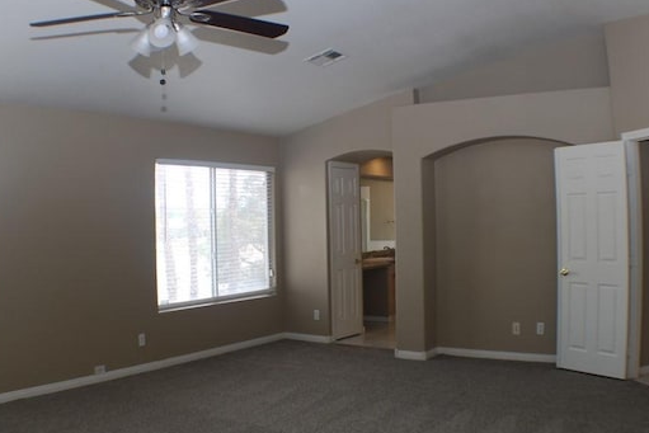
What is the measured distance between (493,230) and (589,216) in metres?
1.11

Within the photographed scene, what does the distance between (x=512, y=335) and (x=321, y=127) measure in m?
3.23

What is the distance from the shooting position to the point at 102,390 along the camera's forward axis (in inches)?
215

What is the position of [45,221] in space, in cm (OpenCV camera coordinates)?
(-249, 4, 540)

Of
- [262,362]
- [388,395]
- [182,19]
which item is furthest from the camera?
[262,362]

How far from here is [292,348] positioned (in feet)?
23.3

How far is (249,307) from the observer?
729 centimetres

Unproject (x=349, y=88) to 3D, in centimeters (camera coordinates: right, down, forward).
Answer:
(27, -135, 643)

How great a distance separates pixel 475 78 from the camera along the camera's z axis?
6.69 metres

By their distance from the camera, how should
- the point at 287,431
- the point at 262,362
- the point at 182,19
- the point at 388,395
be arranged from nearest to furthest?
the point at 182,19
the point at 287,431
the point at 388,395
the point at 262,362

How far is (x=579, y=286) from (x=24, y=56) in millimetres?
5102

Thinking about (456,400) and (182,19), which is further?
(456,400)

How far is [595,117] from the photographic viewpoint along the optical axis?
5766 mm

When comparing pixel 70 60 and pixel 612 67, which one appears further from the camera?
pixel 612 67

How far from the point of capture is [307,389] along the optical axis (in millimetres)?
5458

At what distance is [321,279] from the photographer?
743cm

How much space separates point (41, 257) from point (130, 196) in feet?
3.47

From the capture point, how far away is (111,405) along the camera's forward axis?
197 inches

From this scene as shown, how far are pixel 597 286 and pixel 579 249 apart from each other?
37cm

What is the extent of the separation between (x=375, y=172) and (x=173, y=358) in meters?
4.26

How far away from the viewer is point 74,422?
4.61 metres

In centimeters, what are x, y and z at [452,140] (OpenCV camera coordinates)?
(134, -80, 638)

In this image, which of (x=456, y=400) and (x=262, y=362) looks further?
(x=262, y=362)
